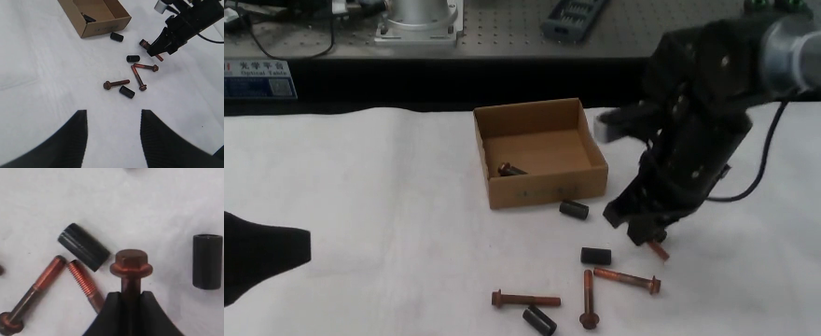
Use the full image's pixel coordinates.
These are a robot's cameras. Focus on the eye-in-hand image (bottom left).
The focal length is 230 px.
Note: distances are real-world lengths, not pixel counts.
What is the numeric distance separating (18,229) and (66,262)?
0.043 m

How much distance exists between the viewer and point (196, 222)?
149 millimetres

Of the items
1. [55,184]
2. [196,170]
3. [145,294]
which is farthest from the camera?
[55,184]

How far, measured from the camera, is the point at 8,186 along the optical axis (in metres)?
0.168

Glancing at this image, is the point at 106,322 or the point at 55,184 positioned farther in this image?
the point at 55,184

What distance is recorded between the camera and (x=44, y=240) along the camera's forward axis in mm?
173

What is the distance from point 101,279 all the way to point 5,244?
0.254 feet

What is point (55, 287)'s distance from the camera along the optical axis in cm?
18.0

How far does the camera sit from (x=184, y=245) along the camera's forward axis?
0.505ft

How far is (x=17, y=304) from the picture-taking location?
0.190 metres

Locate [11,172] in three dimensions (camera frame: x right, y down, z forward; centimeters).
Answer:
(-7.1, -5.7, 16.5)

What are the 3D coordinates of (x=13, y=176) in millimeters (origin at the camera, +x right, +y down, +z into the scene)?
(-70, -54, 166)

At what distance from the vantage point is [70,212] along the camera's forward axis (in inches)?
6.45

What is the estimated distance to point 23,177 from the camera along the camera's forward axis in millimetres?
164

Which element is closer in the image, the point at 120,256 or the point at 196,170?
the point at 120,256

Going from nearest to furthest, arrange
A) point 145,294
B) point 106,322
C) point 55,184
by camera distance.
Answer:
1. point 106,322
2. point 145,294
3. point 55,184

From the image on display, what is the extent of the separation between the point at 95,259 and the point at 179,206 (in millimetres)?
66

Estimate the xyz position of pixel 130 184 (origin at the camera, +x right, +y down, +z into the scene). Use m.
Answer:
(0.012, -0.046, 0.151)

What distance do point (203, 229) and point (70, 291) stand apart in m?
0.107

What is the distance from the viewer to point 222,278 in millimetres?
154

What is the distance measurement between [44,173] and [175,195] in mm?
91

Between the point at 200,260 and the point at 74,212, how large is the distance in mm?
92
